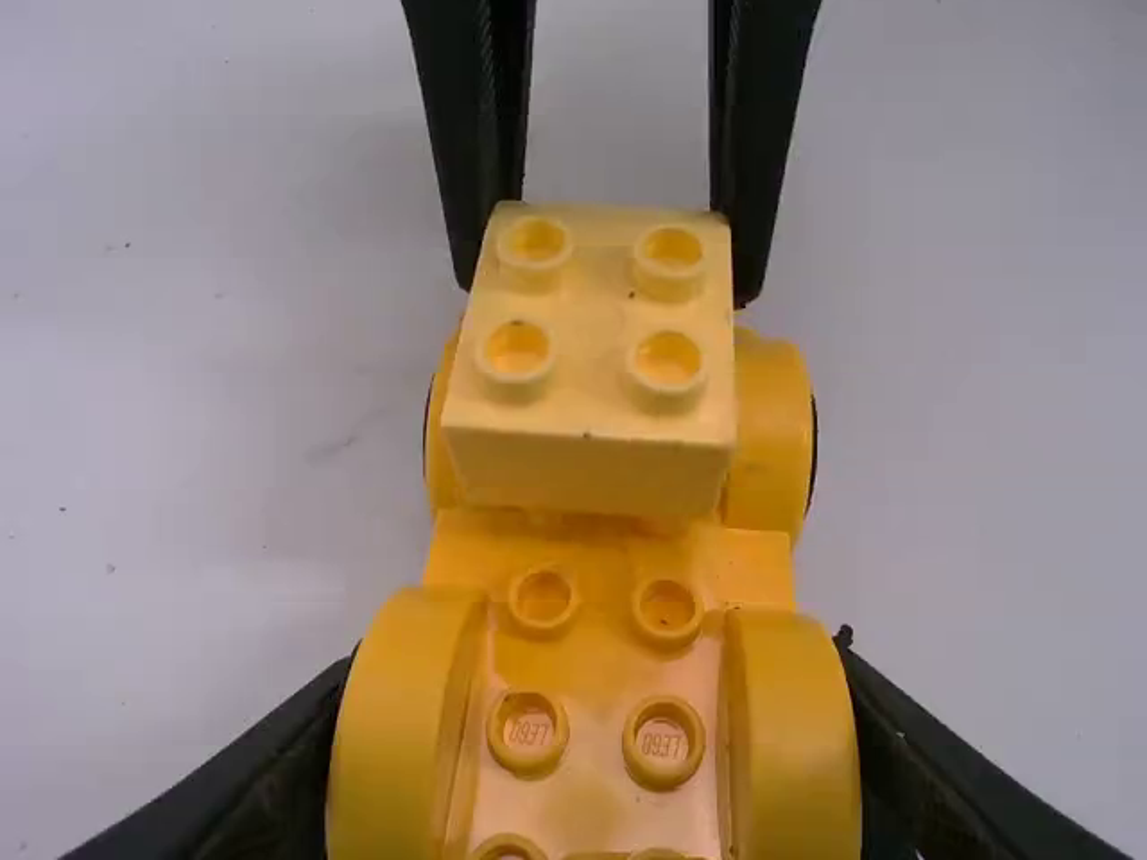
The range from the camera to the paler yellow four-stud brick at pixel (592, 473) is 82 millimetres.
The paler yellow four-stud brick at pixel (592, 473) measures 32 millimetres across.
